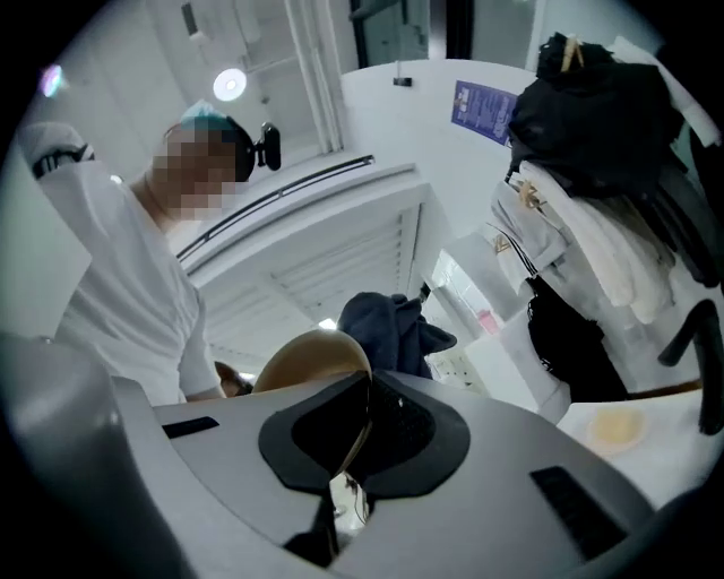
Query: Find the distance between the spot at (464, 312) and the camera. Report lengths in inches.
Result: 50.1 inches
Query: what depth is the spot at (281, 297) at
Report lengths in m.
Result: 1.980 metres
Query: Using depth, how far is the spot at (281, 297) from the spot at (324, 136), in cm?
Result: 297.4 centimetres
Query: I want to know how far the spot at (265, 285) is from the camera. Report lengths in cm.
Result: 169.5 centimetres
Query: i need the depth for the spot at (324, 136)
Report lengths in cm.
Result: 247.6 centimetres
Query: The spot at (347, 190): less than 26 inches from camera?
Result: no
